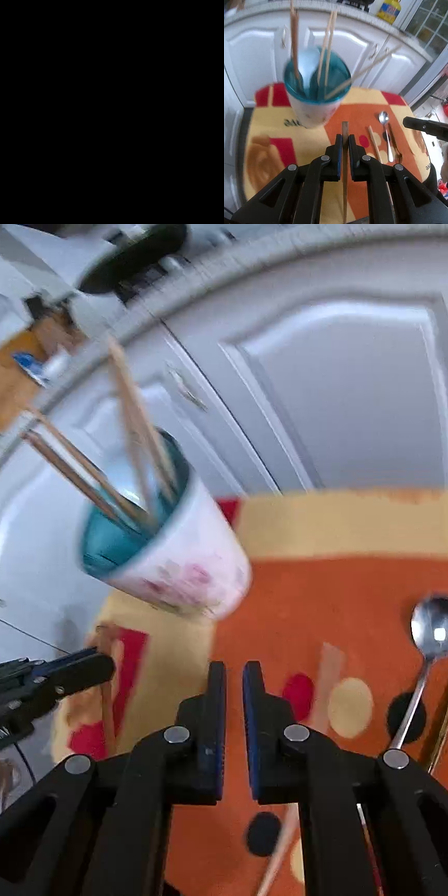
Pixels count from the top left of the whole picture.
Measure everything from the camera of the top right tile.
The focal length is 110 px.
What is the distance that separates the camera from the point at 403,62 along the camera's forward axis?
542 mm

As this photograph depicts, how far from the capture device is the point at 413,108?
99.9 cm

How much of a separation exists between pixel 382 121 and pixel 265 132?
0.328 m

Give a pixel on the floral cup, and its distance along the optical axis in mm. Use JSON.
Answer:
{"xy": [315, 110], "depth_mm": 165}

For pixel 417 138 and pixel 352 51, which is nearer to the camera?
pixel 417 138

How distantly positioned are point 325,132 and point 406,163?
0.872ft

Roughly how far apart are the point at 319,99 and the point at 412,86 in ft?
2.922

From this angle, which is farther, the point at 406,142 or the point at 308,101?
the point at 406,142

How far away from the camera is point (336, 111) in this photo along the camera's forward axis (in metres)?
0.290

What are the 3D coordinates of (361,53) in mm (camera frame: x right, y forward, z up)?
(127, 485, 305)

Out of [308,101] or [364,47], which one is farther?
[364,47]

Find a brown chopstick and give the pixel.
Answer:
[345, 131]

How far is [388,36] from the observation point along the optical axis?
1.267 feet

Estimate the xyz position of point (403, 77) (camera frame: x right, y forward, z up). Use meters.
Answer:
(0.516, 0.670, 0.274)

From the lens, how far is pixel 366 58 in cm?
51.5

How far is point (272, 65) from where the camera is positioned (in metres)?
0.443

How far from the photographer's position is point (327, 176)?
6.8cm

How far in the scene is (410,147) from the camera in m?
0.285

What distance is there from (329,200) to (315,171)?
167 mm
